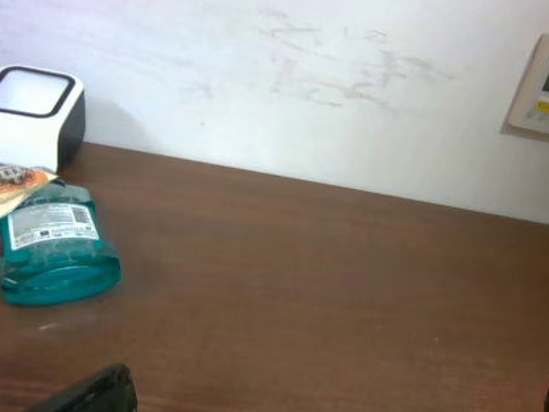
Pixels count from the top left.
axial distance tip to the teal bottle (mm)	199
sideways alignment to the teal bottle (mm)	left by 205
